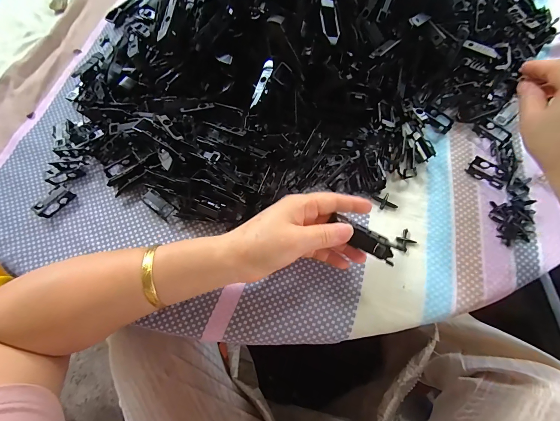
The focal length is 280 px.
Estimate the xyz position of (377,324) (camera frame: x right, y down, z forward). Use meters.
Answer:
(0.090, 0.105, 0.262)

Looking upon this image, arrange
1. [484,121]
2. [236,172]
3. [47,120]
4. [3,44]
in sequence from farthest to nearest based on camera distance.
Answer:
[3,44] > [47,120] > [484,121] > [236,172]

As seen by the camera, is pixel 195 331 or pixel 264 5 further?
pixel 264 5

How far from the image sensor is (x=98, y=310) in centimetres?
21.9

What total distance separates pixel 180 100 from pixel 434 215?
0.310 m

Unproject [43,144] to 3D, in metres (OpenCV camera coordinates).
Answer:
(-0.294, -0.082, 0.354)

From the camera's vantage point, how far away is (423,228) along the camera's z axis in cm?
29.3

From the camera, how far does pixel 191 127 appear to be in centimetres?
31.1

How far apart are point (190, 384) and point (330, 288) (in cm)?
24.5

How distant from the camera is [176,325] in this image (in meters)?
0.266

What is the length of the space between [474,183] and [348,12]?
22.8 centimetres

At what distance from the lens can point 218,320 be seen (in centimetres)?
26.6

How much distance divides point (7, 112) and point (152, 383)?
1.287ft

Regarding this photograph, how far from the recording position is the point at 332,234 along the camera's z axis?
234 mm

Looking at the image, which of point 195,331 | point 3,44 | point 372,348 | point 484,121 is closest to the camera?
point 195,331

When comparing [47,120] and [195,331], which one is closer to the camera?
[195,331]

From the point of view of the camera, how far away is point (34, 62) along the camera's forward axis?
41.2 centimetres

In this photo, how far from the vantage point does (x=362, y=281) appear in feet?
0.900

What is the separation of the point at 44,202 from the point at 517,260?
0.495 meters

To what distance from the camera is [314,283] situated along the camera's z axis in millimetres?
275

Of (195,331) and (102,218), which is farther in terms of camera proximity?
(102,218)

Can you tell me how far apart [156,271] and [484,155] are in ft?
1.191

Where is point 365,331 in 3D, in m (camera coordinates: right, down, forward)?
(0.079, 0.110, 0.260)
